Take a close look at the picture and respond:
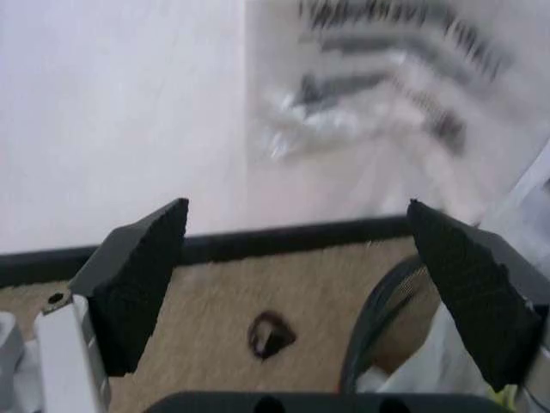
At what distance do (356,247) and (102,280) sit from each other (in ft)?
1.597

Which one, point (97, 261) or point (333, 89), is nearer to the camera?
point (97, 261)

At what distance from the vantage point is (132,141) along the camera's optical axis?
0.978ft

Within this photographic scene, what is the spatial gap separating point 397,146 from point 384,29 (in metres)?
0.144

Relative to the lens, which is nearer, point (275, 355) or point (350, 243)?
point (275, 355)

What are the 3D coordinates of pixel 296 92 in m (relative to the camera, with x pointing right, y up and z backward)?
(0.024, 0.092, -0.296)

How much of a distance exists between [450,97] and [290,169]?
18.8cm

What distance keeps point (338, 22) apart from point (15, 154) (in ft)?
1.114

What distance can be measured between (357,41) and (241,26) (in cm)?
12.1

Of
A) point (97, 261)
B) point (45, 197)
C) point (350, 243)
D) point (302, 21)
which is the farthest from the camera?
point (350, 243)

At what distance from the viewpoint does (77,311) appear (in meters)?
0.070

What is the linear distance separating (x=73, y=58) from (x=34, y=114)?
2.59 inches

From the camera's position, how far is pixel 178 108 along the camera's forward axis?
28.5cm

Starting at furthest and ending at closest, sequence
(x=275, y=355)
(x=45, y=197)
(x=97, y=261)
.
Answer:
(x=275, y=355) > (x=45, y=197) > (x=97, y=261)

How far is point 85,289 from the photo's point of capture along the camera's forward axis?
0.244ft

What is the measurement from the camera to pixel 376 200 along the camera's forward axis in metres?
0.461

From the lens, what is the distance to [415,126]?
1.071 ft

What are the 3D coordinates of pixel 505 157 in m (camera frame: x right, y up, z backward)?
(0.205, 0.033, -0.244)

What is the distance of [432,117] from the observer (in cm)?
30.3

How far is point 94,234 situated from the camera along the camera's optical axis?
0.366 meters

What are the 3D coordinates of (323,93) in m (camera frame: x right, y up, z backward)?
(0.055, 0.096, -0.308)

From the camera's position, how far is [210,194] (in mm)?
370
